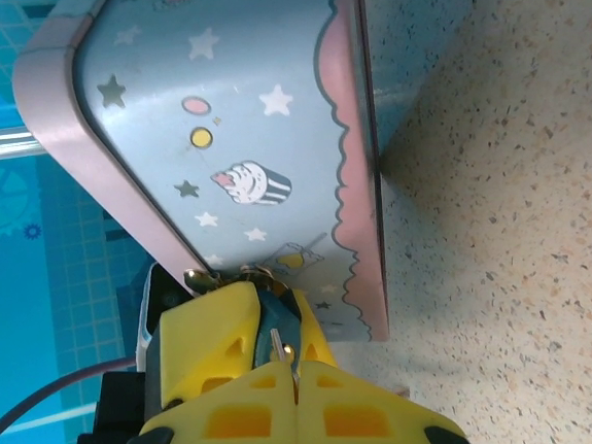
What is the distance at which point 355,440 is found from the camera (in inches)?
2.33

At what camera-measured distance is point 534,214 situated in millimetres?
150

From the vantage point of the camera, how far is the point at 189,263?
13.3 cm

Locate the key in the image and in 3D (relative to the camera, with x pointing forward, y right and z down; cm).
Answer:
(275, 343), at (11.8, -0.6, 3.6)

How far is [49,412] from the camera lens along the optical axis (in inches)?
25.52

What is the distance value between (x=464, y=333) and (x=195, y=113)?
0.18 metres

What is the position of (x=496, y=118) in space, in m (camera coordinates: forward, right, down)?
(0.161, 0.079, -0.041)

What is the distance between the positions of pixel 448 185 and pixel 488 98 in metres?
0.05

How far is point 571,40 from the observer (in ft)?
0.41

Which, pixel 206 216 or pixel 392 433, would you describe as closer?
pixel 392 433

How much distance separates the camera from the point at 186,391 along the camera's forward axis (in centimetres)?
11.2

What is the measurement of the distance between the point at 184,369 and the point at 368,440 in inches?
2.73

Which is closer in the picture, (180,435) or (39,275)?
(180,435)

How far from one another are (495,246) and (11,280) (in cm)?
79.4

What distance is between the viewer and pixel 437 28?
0.19 meters

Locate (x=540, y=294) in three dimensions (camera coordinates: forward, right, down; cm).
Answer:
(15.3, 9.4, 2.8)

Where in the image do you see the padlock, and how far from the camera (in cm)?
(252, 278), 13.3 cm

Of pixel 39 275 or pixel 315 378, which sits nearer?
pixel 315 378

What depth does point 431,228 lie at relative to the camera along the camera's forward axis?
0.720 feet
